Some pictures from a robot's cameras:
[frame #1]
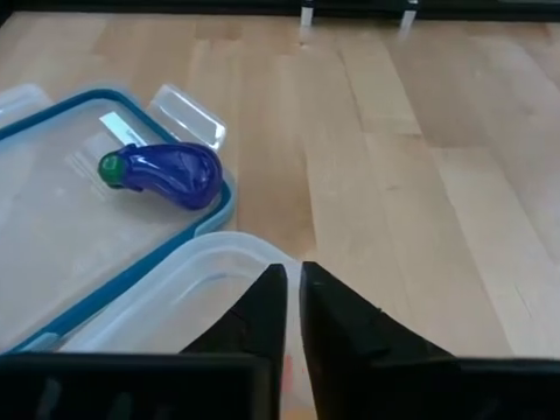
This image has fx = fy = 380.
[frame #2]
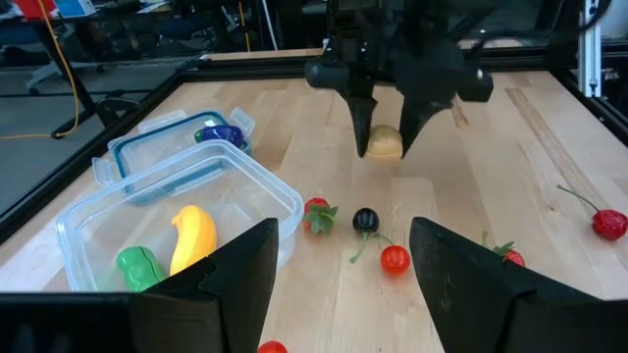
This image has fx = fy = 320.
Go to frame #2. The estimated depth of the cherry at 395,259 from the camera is 26.7 centimetres.
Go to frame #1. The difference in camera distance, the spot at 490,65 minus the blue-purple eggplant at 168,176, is 16.0 centimetres.
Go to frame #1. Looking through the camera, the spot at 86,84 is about 30.6 centimetres away.
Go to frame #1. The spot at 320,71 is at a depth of 34.2 centimetres.
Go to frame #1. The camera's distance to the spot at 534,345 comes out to 19.8 centimetres.
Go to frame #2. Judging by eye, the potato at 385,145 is 33.3 centimetres from the camera.
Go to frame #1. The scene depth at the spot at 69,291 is 19.1 centimetres.
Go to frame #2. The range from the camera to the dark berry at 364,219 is 30.5 centimetres.
